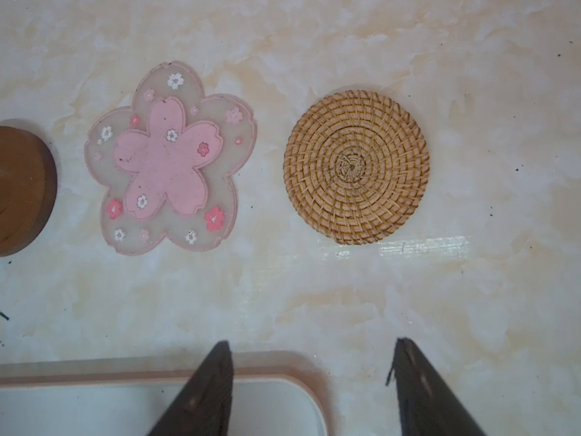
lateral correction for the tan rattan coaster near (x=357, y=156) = right by 3.5cm
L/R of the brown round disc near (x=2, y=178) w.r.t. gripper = left
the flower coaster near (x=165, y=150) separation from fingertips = 22.8cm
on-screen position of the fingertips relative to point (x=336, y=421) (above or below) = above
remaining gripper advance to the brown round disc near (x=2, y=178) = 19.2cm
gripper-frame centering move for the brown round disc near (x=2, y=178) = left by 27.6cm / down by 4.0cm
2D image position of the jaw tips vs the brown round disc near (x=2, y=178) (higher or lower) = lower
